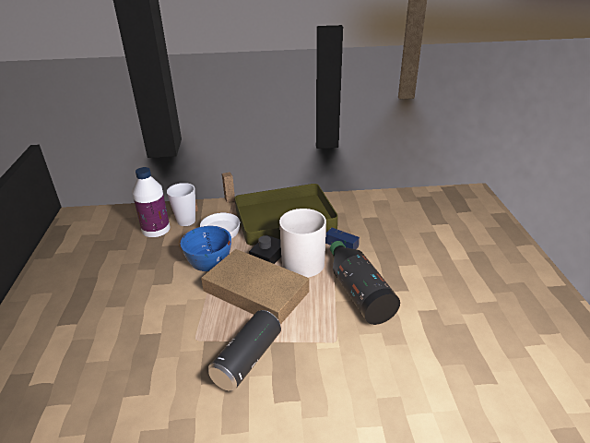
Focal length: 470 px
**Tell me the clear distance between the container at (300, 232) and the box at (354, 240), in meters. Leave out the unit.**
0.039

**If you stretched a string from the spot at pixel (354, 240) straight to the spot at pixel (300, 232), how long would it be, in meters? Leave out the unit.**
0.115

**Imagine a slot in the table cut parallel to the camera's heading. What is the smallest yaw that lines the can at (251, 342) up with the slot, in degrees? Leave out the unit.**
31

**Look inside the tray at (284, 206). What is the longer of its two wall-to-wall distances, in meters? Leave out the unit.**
0.205

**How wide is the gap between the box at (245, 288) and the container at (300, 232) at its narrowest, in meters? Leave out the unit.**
0.022

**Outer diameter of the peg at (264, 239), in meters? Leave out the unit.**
0.025

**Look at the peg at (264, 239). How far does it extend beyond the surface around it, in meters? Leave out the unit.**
0.016

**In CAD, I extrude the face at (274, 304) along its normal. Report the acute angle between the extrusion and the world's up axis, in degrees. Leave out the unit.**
1

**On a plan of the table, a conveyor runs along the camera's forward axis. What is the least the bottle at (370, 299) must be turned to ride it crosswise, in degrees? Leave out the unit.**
70

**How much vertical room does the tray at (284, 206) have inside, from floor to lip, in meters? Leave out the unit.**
0.032

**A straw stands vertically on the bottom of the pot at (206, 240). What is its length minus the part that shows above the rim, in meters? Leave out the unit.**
0.048

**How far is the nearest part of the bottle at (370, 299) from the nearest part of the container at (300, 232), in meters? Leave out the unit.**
0.010

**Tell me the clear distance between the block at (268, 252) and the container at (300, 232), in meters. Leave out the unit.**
0.007

